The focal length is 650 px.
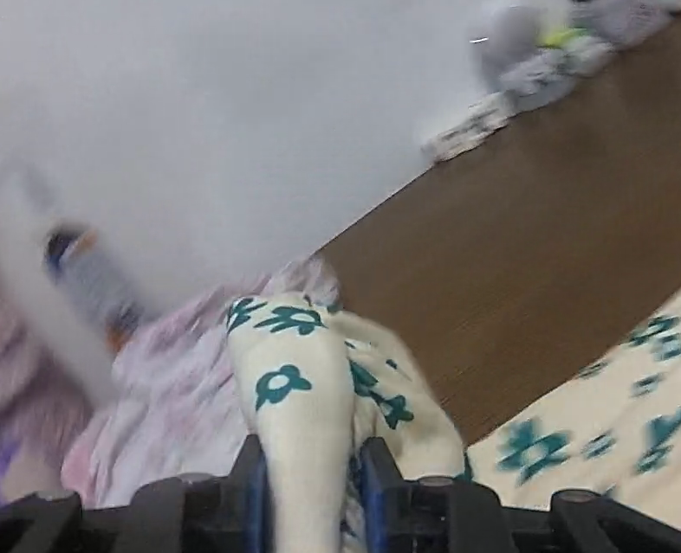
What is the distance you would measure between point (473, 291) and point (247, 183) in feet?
1.119

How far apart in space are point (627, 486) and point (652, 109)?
1.332 ft

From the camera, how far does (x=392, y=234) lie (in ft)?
2.013

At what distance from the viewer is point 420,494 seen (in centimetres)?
11.0

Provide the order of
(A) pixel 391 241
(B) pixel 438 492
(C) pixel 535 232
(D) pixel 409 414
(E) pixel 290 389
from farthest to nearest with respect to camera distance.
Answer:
(A) pixel 391 241, (C) pixel 535 232, (D) pixel 409 414, (E) pixel 290 389, (B) pixel 438 492

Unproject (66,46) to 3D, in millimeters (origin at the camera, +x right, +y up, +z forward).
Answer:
(-290, 249, 614)

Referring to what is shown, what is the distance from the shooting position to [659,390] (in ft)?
0.778

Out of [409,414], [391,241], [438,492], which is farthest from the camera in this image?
[391,241]

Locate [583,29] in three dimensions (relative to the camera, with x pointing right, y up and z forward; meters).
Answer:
(0.296, 0.301, 0.703)

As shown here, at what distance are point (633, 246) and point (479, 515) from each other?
31.8 centimetres

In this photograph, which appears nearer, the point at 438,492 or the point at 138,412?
the point at 438,492

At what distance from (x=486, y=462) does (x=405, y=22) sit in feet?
1.847

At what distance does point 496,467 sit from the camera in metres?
0.263

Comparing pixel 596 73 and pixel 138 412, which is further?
pixel 596 73

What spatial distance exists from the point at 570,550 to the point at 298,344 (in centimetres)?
10.7

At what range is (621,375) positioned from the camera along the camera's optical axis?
0.844 feet

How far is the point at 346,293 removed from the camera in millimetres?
564

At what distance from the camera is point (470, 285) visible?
44.7 centimetres

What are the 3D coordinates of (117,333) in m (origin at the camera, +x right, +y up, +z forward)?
(-0.227, -0.057, 0.627)

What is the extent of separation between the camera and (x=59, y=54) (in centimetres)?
61.4

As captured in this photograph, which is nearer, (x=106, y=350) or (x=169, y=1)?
(x=169, y=1)

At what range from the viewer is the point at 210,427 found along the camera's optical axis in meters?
0.440

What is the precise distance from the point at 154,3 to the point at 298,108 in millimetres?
198
